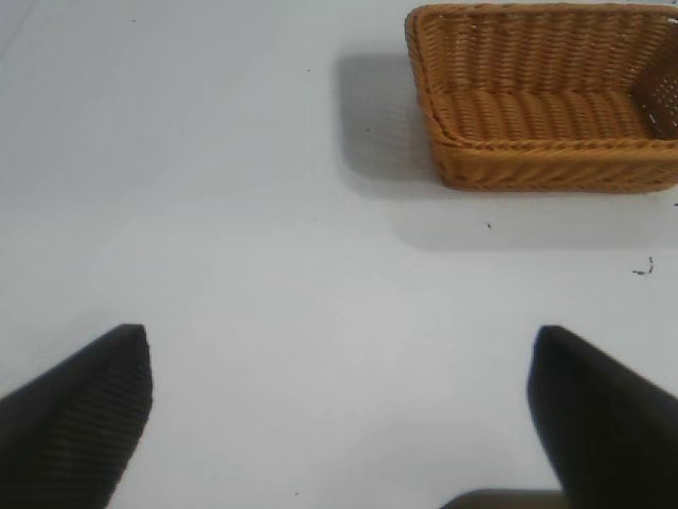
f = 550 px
Q1. Could you tell me how far apart the point at (x=445, y=238) and the point at (x=541, y=156) really are, in centimetres? Round it. Leave out the unit.
A1. 9

Q2. How far away does the point at (x=445, y=238) sit from the point where this was shot, in centimetres? Round it. Leave out the unit.
A2. 41

Q3. What is the distance between the camera and the point at (x=105, y=167), in centimetres? Round it. Leave out the unit.
A3. 43

Q4. What is the direct line distance between the point at (x=626, y=65) and the point at (x=105, y=167), in centimetres? Round it. Leave out the unit.
A4. 46

Q5. Which sits closer to the camera, the point at (x=196, y=416) or the point at (x=626, y=65), in this frame?
A5. point at (x=196, y=416)

Q6. As seen in the photo, which lies farther from the camera: the point at (x=180, y=408) or the point at (x=570, y=117)?
A6. point at (x=570, y=117)

Q7. What's the as-the-crow-flies distance from the point at (x=180, y=408) to the point at (x=570, y=117), in centimetres? Round it. Leave out the unit.
A7. 40

